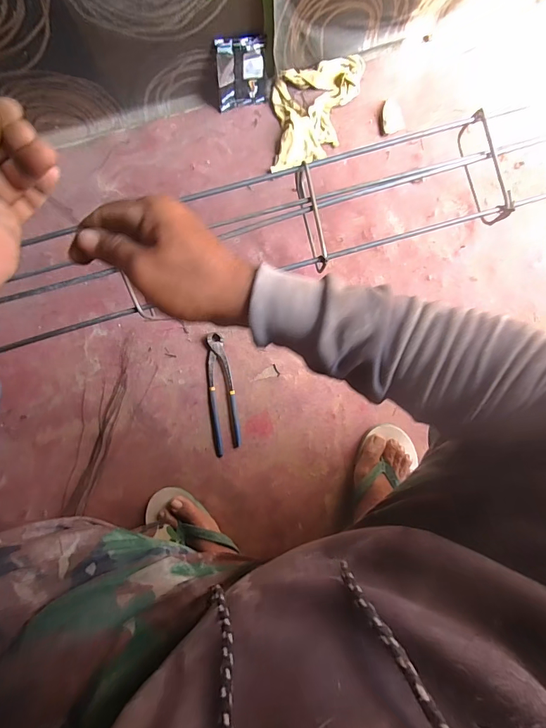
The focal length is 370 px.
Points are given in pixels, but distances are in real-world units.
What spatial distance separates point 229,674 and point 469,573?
157 millimetres

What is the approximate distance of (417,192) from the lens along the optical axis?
0.723 m

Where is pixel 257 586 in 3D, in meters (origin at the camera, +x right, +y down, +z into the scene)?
(-0.013, 0.189, 0.317)

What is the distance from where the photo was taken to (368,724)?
0.541ft

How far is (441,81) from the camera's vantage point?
72.8 cm

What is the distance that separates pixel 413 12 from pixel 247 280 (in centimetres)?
74.6

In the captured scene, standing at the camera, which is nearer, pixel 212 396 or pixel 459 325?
pixel 459 325

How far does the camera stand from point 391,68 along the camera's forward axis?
2.361 ft

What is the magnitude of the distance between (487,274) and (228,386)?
541mm

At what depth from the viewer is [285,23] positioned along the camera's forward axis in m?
0.611

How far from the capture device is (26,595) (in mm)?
302

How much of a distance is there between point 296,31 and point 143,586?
83.6cm

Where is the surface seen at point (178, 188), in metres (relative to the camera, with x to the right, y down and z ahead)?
(-0.180, -0.334, 0.713)

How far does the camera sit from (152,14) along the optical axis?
0.541 meters

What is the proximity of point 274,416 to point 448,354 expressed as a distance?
476mm

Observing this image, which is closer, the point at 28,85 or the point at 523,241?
the point at 28,85

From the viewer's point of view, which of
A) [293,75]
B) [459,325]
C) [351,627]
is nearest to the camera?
[351,627]

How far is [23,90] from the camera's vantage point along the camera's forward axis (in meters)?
0.615

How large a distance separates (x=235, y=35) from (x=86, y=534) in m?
0.748

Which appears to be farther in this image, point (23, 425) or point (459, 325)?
point (23, 425)

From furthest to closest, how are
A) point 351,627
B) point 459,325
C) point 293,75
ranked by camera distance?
1. point 293,75
2. point 459,325
3. point 351,627

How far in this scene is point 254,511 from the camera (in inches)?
28.01

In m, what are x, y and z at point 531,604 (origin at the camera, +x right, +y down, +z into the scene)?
(0.129, 0.120, 0.187)
